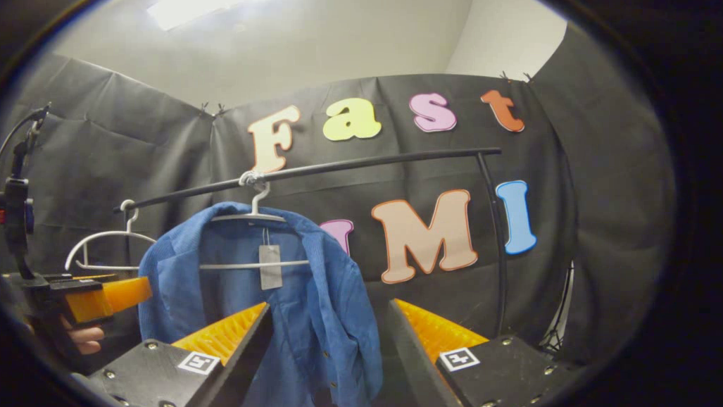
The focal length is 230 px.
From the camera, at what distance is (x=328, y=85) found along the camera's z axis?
103.0 centimetres

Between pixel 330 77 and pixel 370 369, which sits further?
pixel 330 77

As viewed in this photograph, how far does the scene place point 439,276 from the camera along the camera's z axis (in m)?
0.72

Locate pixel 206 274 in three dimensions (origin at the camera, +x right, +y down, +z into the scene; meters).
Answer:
(-0.254, 0.134, 0.293)

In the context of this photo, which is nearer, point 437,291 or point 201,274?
point 201,274

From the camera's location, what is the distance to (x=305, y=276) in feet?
1.36

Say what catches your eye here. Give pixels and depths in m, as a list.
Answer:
- grey tag [270,274]: 0.374 m

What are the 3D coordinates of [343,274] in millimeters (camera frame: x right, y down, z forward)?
(-30, 146, 386)

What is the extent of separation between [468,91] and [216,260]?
131.9 cm

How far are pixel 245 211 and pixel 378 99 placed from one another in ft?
2.91

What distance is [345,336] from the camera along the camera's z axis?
33.8 cm

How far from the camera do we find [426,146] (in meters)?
0.87

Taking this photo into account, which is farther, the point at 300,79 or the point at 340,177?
the point at 300,79

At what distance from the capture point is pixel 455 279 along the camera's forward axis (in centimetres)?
71.6

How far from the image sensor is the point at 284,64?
1542 millimetres

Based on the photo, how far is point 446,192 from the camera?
787 millimetres

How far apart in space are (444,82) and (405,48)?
1200mm

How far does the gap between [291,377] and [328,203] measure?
65.1cm
